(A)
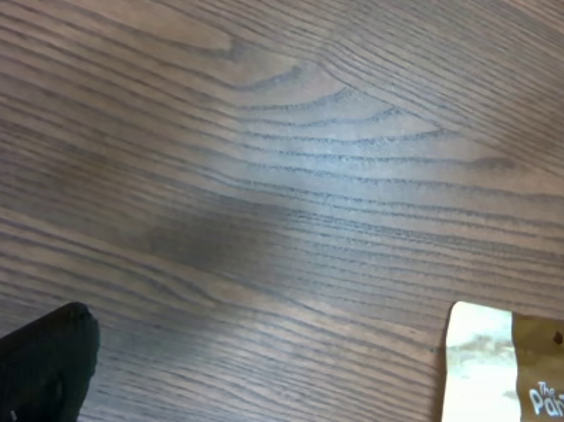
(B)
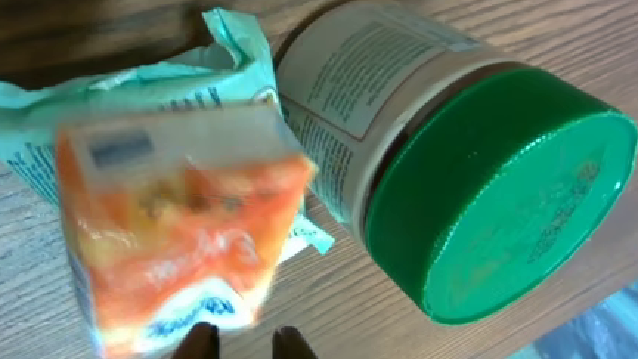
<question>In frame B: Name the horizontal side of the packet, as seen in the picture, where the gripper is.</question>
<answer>right</answer>
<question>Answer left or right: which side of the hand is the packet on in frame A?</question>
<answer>right</answer>
